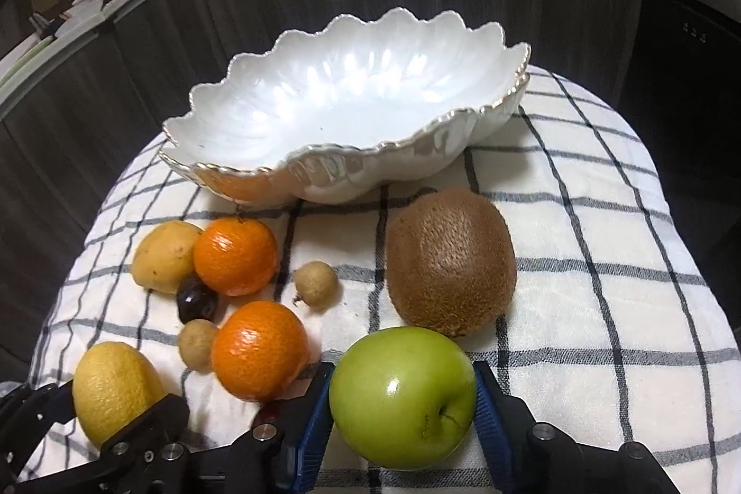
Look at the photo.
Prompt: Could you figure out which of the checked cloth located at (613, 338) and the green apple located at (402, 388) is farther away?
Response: It would be the checked cloth.

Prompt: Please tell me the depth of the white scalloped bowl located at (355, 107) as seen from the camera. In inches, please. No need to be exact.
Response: 10 in, roughly.

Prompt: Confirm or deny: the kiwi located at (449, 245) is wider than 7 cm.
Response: no

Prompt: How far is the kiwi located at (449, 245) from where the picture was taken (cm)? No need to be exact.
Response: It's 12 cm away.

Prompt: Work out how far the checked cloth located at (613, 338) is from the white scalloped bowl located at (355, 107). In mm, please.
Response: Looks like 269 mm.

